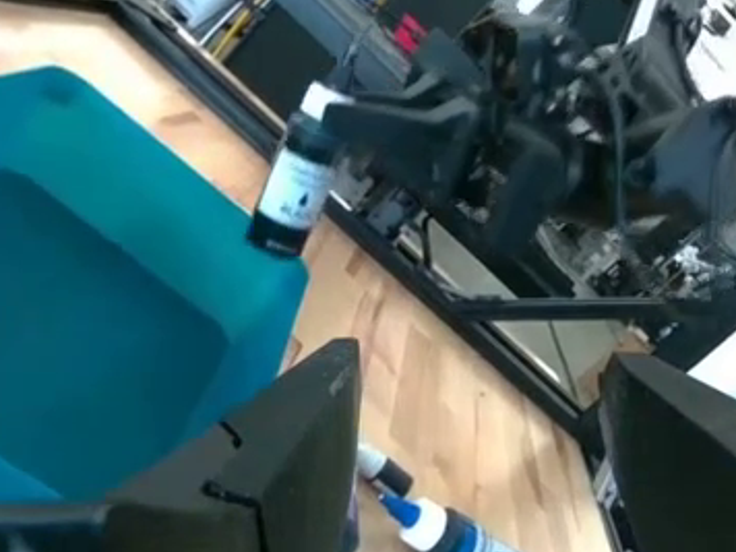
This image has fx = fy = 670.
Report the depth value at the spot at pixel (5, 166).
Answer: The spot at pixel (5, 166) sits about 0.371 m away.
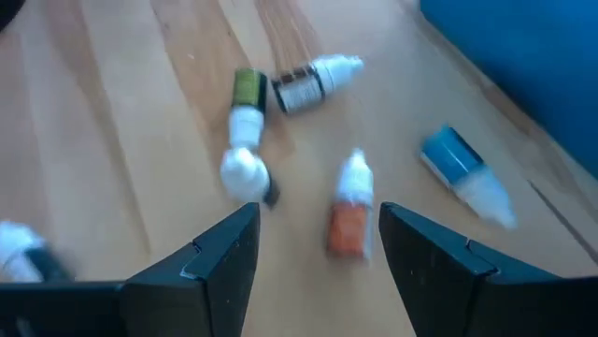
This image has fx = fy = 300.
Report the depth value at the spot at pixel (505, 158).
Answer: The spot at pixel (505, 158) sits about 0.146 m away.
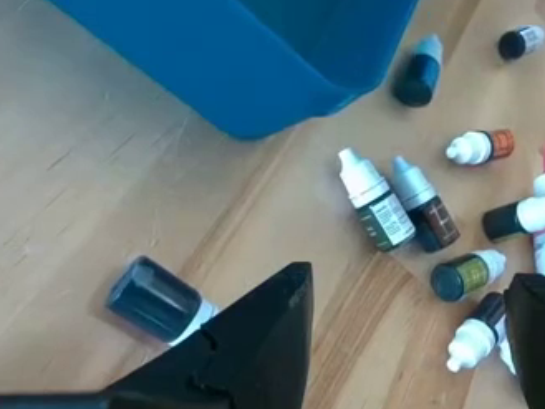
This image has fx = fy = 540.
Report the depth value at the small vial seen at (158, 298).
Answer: The small vial seen at (158, 298) sits about 0.179 m away.
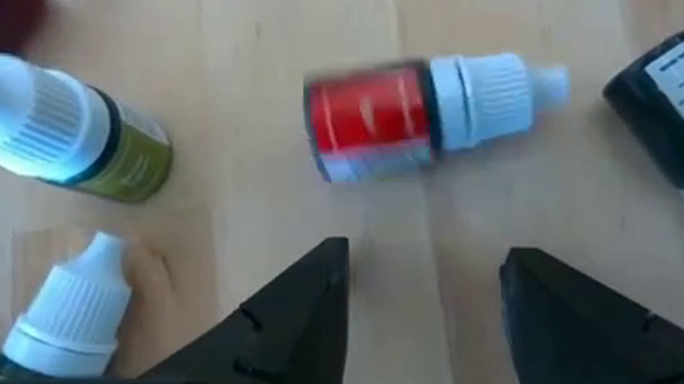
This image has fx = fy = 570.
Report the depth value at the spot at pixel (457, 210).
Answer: The spot at pixel (457, 210) sits about 0.118 m away.
